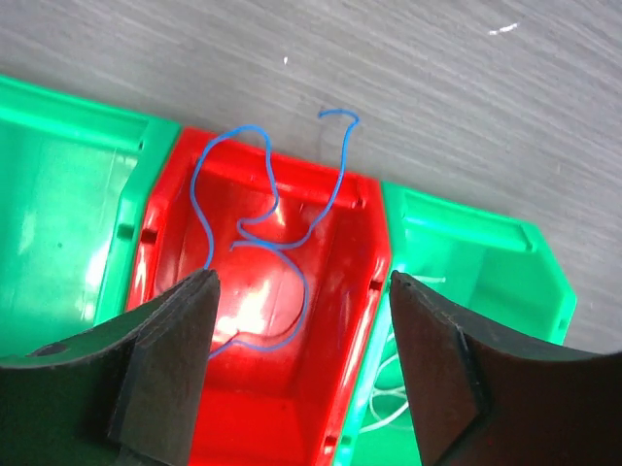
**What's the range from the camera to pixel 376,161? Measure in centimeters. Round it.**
26 centimeters

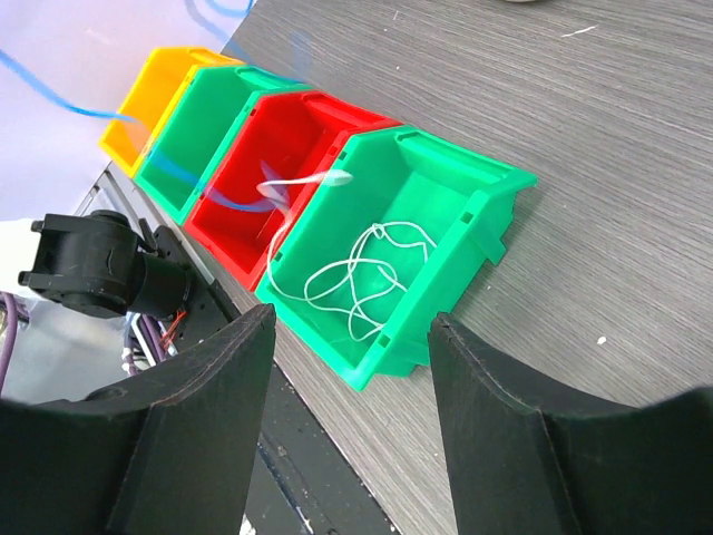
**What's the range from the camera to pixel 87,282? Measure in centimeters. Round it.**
36 centimeters

